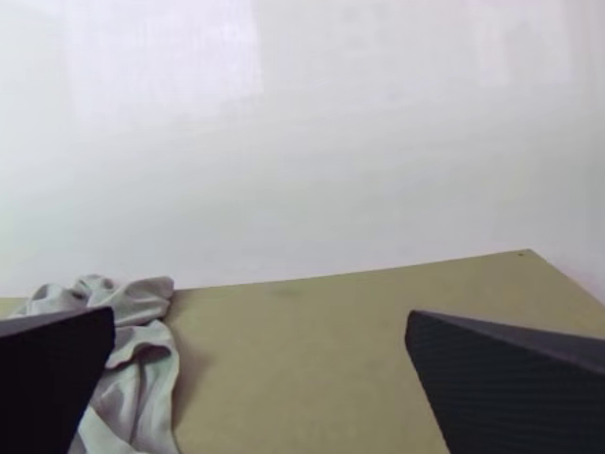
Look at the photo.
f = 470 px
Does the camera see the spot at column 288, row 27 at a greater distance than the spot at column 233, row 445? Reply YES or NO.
YES
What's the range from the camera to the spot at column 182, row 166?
56.6 centimetres
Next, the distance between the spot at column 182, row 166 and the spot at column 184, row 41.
15.7 centimetres
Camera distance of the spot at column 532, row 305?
41.0 centimetres
